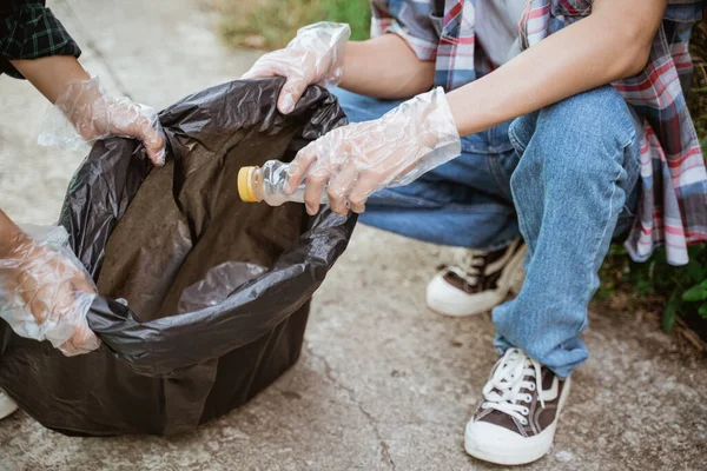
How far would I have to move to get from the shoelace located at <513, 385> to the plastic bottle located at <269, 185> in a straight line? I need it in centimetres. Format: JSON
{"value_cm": 47}
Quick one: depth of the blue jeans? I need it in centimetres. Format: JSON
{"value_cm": 159}
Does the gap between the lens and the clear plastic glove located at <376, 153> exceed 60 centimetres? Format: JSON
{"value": true}
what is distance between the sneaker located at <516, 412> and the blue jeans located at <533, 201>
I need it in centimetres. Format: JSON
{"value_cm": 31}
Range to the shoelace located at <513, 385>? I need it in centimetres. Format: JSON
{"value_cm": 165}
